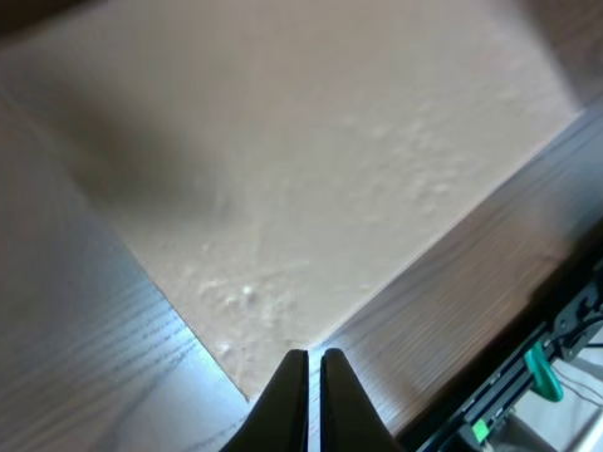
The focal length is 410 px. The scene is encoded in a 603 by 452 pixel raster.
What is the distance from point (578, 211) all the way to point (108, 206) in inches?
17.81

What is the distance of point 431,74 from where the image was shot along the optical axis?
0.184 metres

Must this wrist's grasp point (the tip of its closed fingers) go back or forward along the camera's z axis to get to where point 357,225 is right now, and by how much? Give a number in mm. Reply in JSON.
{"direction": "forward", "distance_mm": 82}

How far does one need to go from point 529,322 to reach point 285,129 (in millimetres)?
365

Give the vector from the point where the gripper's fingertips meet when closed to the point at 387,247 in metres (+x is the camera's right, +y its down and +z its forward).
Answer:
(0.037, -0.024, 0.087)

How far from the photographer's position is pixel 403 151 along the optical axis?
0.601ft

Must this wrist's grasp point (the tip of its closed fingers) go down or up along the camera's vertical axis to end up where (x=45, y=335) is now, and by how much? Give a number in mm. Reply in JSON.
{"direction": "down", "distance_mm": 28}

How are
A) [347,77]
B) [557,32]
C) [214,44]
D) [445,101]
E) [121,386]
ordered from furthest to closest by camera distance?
[557,32]
[121,386]
[445,101]
[347,77]
[214,44]

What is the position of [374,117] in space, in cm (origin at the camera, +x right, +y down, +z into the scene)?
(3.2, -4.7, 17.6)

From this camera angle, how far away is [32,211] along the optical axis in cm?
21.7

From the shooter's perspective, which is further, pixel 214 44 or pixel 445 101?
pixel 445 101

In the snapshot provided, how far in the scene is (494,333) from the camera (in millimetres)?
395

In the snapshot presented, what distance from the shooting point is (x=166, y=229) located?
0.147m

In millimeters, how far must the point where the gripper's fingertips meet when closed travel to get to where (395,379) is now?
284

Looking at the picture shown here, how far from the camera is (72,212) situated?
225mm

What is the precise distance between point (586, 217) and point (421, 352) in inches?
9.52

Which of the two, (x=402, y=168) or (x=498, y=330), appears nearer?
(x=402, y=168)

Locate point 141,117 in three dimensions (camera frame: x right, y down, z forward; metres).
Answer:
(-0.055, -0.037, 0.140)

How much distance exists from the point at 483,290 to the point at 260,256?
0.288 m

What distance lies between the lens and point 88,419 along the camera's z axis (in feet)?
0.815

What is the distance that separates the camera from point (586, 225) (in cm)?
42.7

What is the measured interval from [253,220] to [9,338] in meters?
0.166

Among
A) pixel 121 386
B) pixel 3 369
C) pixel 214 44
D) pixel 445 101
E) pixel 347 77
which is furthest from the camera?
pixel 121 386

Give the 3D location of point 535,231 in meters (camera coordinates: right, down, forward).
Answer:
(0.231, 0.006, 0.394)

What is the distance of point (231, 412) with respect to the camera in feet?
0.948

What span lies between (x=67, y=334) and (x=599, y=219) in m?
0.509
